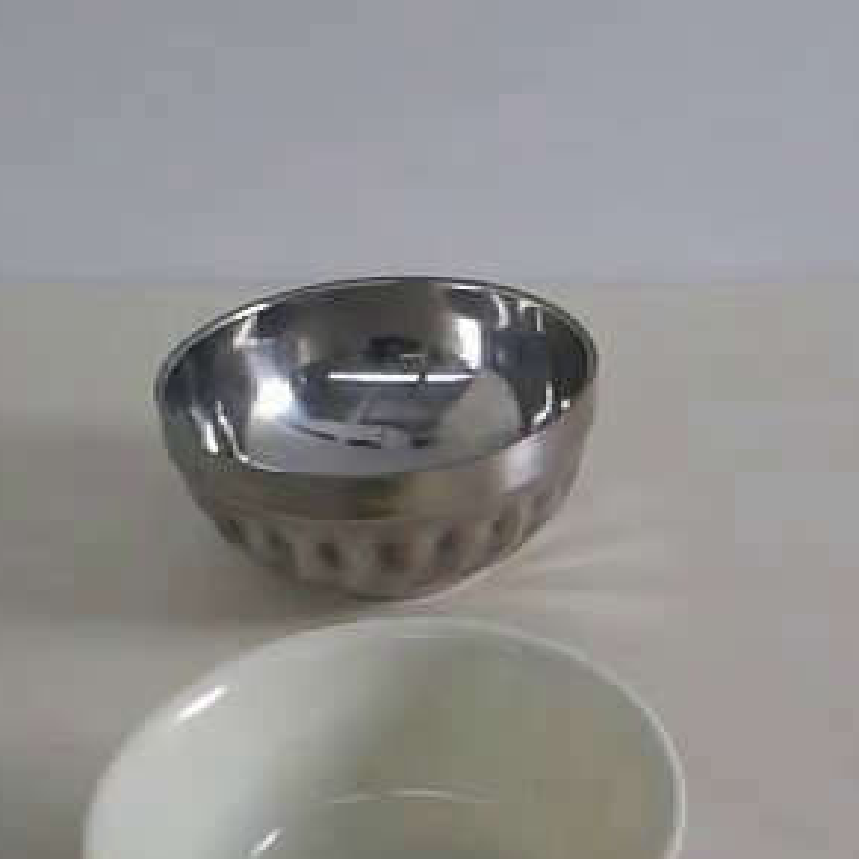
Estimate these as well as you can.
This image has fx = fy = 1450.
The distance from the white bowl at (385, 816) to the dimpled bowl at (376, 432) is 166 millimeters.
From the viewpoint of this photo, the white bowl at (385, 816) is 378 millimeters away.
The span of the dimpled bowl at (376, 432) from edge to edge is 124 millimeters.
